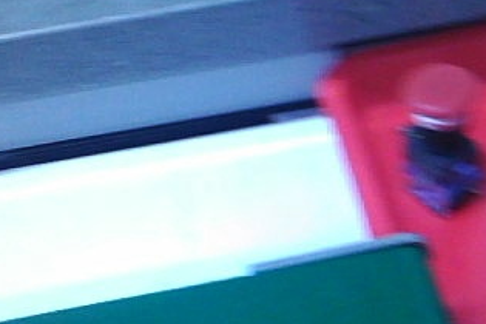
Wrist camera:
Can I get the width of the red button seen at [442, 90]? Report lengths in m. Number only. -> 0.037
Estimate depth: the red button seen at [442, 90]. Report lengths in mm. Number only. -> 375
